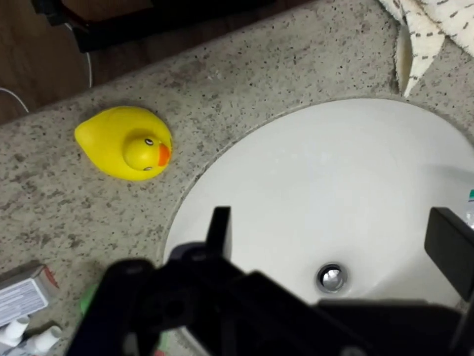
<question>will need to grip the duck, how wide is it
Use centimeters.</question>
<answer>Approximately 7.7 cm.</answer>
